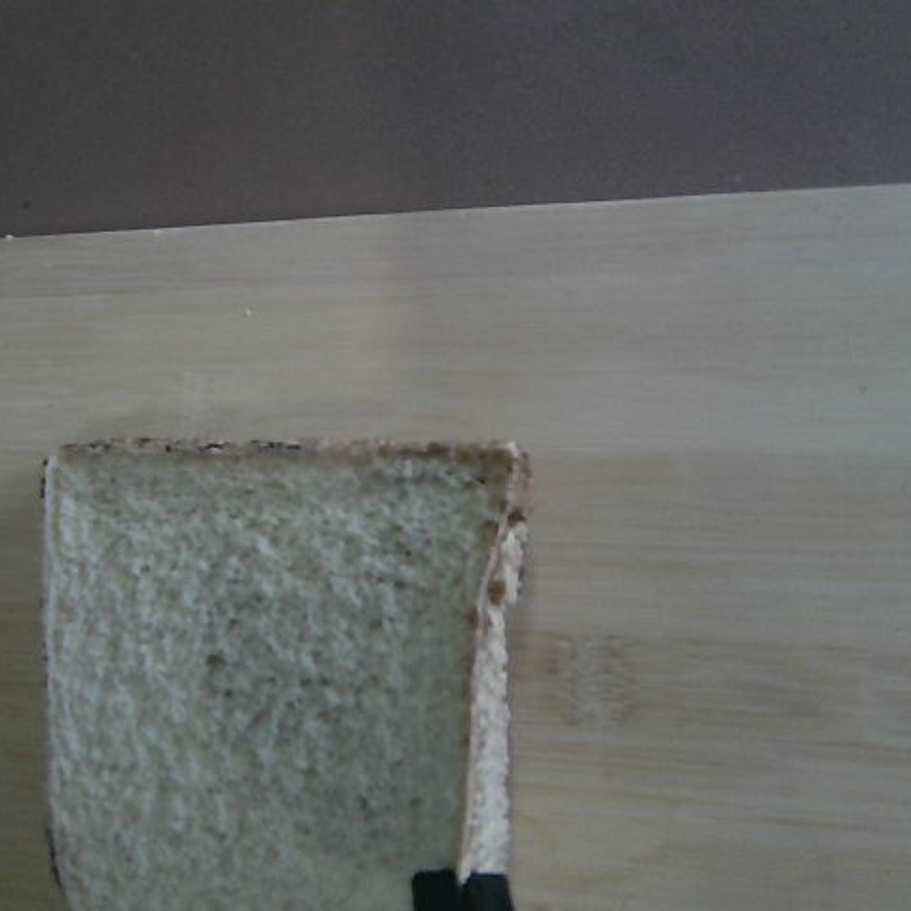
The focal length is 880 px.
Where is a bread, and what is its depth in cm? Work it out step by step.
Location: (251, 648)
Opposite edges: (47, 674), (507, 678)
Size in pixels = sqrt((507 - 47)**2 + (678 - 674)**2) = 460 px
True size ~ 8.2 cm
Depth = focal length * true size / size in pixels = 880 * 8.2 / 460 = 15.7 cm
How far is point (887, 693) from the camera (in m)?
0.168
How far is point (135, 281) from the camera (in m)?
0.204
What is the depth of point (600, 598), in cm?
17.9
